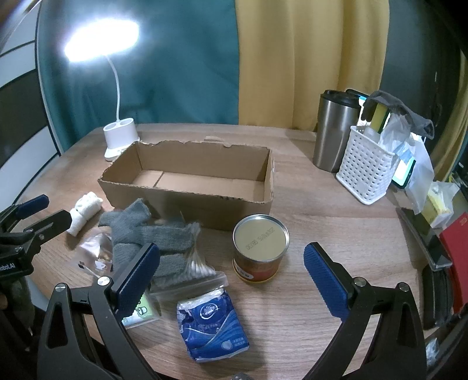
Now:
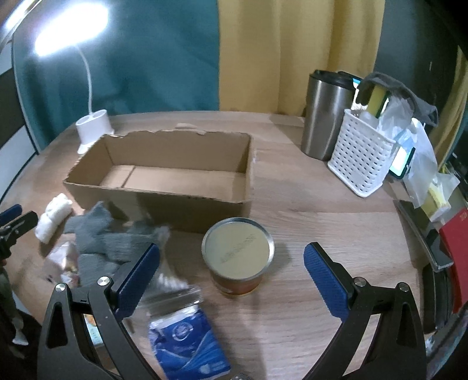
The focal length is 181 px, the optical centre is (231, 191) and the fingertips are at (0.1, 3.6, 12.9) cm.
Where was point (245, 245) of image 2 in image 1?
[266, 236]
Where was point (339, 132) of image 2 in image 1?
[346, 146]
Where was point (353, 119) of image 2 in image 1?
[358, 134]
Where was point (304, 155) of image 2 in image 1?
[315, 167]
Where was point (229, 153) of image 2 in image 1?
[250, 164]
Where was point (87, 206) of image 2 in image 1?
[120, 204]
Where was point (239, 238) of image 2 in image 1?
[261, 230]
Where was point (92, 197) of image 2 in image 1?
[127, 196]
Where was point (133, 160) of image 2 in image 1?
[162, 167]
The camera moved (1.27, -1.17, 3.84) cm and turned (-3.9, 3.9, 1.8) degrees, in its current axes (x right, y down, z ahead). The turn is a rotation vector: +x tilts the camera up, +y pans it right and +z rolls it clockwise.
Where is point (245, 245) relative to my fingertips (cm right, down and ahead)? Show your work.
In image 1: (266, 236)
Lens distortion: small
Corrected for the turn = (266, 236) rotated by (3.9, -3.9, -1.8) degrees = (254, 222)
Shift in y = 222 - 245 = -23 px
Pixels from centre = 222 - 191 = 31 px
Depth = (focal length * move down - pixels from centre * move ahead) / shift = (181 * (-1.17) - 31 * 3.84) / (-23) = (-211.77 - 119.04) / (-23) = -330.81 / (-23) = 14.4 cm
Right of the camera = (x - centre x) * depth / focal length = (245 - 231) * 14.4 / 181 = 1.1 cm
Down from the camera = (y - centre y) * depth / focal length = (245 - 191) * 14.4 / 181 = 4.3 cm
Offset = (right, down, depth) - fingertips = (1.1, 4.3, 14.4) - (0.1, 3.6, 12.9) = (1.0, 0.7, 1.5) cm
Between the fingers? maybe
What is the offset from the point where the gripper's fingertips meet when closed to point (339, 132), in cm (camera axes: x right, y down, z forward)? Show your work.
In image 1: (346, 146)
Lens distortion: too large to triangulate
Estimated depth ~ 26.2 cm
Right of the camera ~ 18.8 cm
Down from the camera ~ -10.4 cm
Offset = (right, down, depth) - fingertips = (18.8, -10.4, 26.2) - (0.1, 3.6, 12.9) = (18.7, -14.0, 13.3) cm
Between the fingers? no
